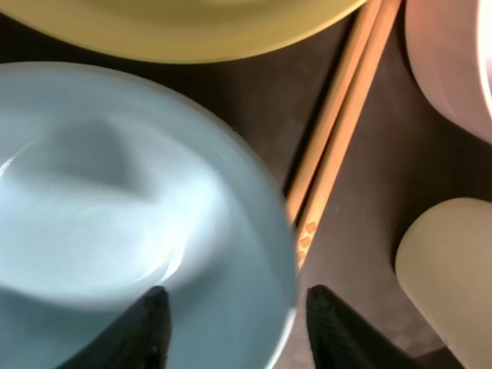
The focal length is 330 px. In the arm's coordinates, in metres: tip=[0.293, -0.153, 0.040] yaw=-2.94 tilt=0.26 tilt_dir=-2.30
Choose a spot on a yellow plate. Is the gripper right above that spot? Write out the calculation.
Yellow plate: pixel (165, 31)
Going straight down, the gripper lands at: (211, 238)
Error right in the picture ≈ -0.014 m
Error up in the picture ≈ 0.075 m
Picture right, in the arm's axes = (cos(yaw), sin(yaw)) = (cos(-2.94), sin(-2.94)) = (-0.980, -0.200)
Picture up, in the arm's axes = (-sin(yaw), cos(yaw)) = (0.200, -0.980)
Move = error right × picture right + error up × picture up = -0.014 × (-0.980, -0.200) + 0.075 × (0.200, -0.980) = (0.029, -0.071) m
Goal = tip + move = (0.293, -0.153) + (0.029, -0.071) = (0.322, -0.224) m
Length of the move = √(0.029² + (-0.071)²) = 0.077 m
Lined up (within 0.02 m)? 0.077 ≥ 0.02, so no
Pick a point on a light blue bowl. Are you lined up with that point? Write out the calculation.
Light blue bowl: pixel (90, 195)
Going straight down, the gripper lands at: (211, 238)
Error right in the picture ≈ -0.044 m
Error up in the picture ≈ 0.020 m
Picture right, in the arm's axes = (cos(yaw), sin(yaw)) = (cos(-2.94), sin(-2.94)) = (-0.980, -0.200)
Picture up, in the arm's axes = (-sin(yaw), cos(yaw)) = (0.200, -0.980)
Move = error right × picture right + error up × picture up = -0.044 × (-0.980, -0.200) + 0.020 × (0.200, -0.980) = (0.047, -0.011) m
Goal = tip + move = (0.293, -0.153) + (0.047, -0.011) = (0.340, -0.164) m
Length of the move = √(0.047² + (-0.011)²) = 0.048 m
Lined up (within 0.02 m)? 0.048 ≥ 0.02, so no
